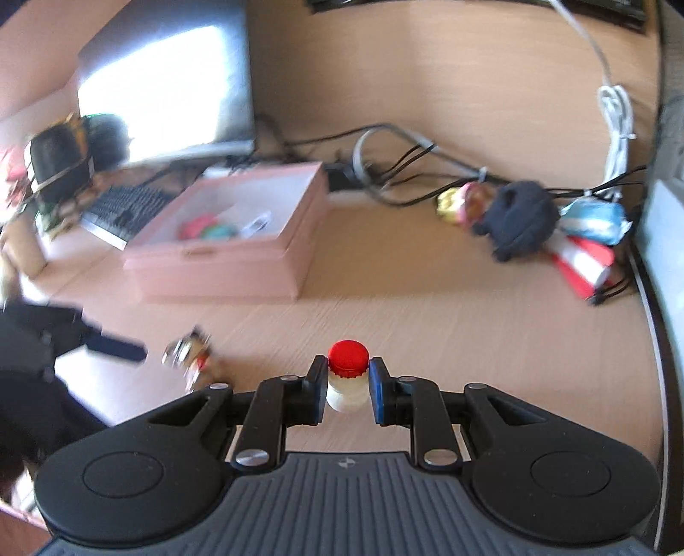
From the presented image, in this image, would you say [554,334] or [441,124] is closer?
[554,334]

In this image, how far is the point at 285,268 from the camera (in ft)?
0.895

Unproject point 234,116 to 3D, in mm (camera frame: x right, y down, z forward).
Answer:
(-169, -258, 403)

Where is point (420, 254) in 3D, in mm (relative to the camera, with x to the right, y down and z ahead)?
(77, -39, 335)

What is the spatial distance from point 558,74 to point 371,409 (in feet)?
1.434

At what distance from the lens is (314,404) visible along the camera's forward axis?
0.296ft

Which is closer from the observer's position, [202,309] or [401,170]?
[202,309]

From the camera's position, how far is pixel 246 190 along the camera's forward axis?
1.406 ft

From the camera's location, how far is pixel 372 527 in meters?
0.040

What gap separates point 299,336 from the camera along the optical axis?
0.263 metres

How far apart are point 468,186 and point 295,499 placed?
0.362 m

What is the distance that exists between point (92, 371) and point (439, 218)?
44.4cm

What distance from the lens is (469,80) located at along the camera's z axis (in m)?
0.340

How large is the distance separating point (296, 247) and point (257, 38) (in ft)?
1.484

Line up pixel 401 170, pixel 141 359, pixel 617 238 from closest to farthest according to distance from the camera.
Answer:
pixel 141 359 < pixel 617 238 < pixel 401 170

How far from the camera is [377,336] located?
0.838ft

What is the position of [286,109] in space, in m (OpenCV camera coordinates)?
(-0.112, -0.327, 0.506)

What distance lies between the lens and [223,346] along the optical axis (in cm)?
26.1

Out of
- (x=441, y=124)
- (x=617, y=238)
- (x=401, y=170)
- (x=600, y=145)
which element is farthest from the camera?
(x=401, y=170)

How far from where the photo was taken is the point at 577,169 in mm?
328

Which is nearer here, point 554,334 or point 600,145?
point 554,334

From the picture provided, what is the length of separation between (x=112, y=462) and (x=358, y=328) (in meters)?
0.225

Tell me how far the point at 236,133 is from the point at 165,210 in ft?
0.532
